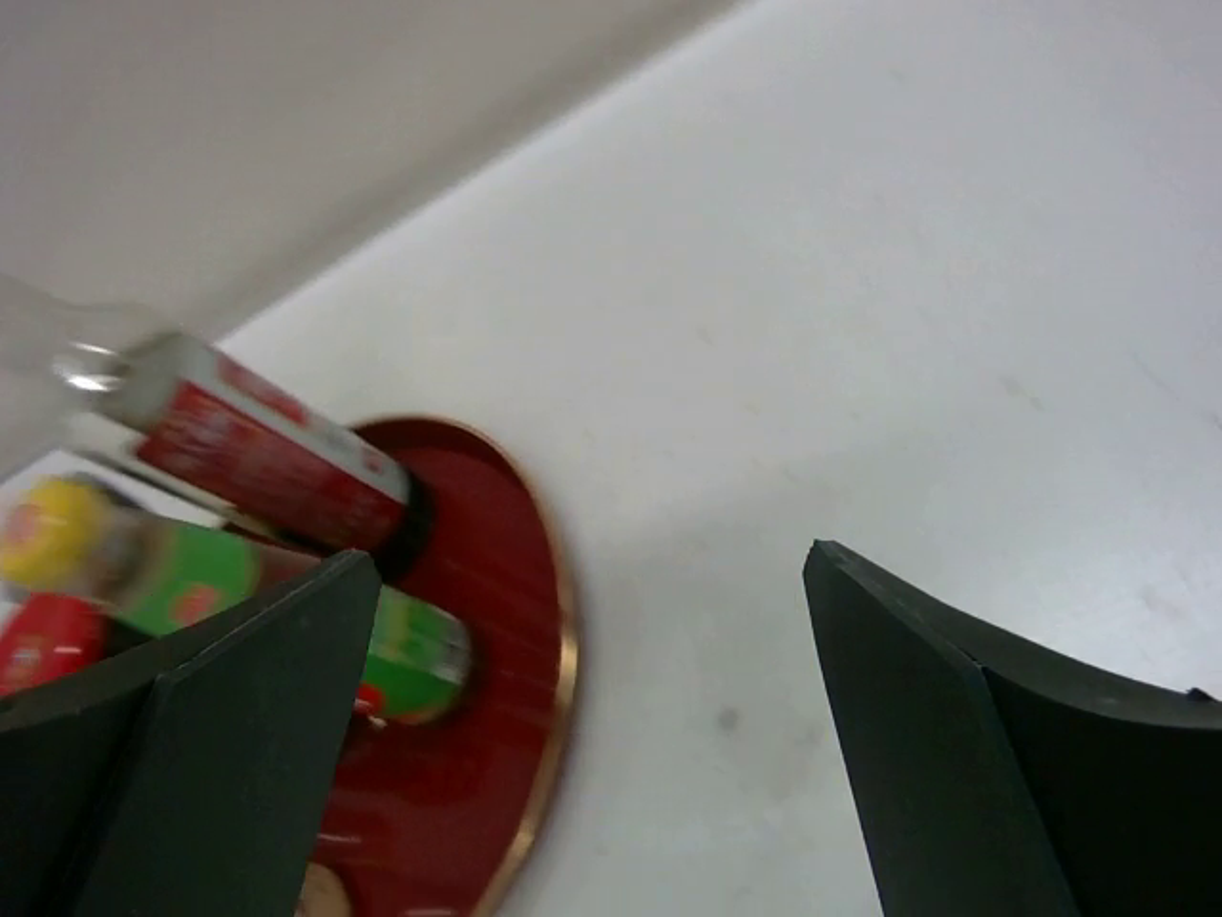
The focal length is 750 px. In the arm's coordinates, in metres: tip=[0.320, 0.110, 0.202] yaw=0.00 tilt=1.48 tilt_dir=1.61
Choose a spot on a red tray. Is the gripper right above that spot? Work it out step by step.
Red tray: at (440, 803)
Spot straight below the gripper: (828, 747)
Error right in the image ≈ -0.172 m
Error up in the image ≈ -0.004 m
Image right, in the arm's axes = (cos(yaw), sin(yaw)) = (cos(0.00), sin(0.00)) = (1.000, 0.000)
Image up, in the arm's axes = (-sin(yaw), cos(yaw)) = (0.000, 1.000)
Move = error right × image right + error up × image up = -0.172 × (1.000, 0.000) + (-0.004) × (0.000, 1.000) = (-0.172, -0.004) m
Goal = tip + move = (0.320, 0.110) + (-0.172, -0.004) = (0.148, 0.106) m
Distance to move = √((-0.172)² + (-0.004)²) = 0.172 m
Lined up (within 0.02 m)? 0.172 ≥ 0.02, so no
